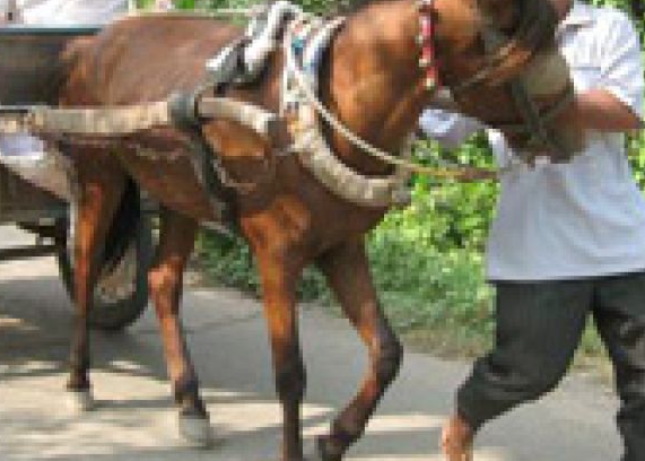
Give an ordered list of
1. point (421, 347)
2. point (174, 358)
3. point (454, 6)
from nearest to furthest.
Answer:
point (454, 6)
point (174, 358)
point (421, 347)

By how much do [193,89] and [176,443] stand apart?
4.26 feet

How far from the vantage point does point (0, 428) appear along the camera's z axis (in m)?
4.67

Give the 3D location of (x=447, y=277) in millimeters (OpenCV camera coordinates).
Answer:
(636, 236, 6702)

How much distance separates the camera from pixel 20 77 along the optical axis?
481 cm

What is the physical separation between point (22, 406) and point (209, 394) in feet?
2.44

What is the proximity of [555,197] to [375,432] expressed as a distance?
1.34 metres

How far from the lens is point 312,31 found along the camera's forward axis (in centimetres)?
384

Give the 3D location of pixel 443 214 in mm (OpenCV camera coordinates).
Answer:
(693, -97, 7542)

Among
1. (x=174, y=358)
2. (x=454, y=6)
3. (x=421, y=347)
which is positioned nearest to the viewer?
(x=454, y=6)

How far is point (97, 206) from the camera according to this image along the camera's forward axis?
4.94m

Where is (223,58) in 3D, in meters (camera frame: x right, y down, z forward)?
(-0.31, -0.53, 3.96)

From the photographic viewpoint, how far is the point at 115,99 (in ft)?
15.0

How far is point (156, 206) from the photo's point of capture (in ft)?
17.8

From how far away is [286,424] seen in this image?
3.96 meters

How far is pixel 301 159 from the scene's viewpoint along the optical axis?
371 centimetres

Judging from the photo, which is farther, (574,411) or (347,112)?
(574,411)

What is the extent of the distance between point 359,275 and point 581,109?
911 millimetres

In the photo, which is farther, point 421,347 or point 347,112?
point 421,347

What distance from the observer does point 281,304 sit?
12.8ft

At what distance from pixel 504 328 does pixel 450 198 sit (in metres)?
3.67

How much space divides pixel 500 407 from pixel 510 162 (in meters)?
0.75
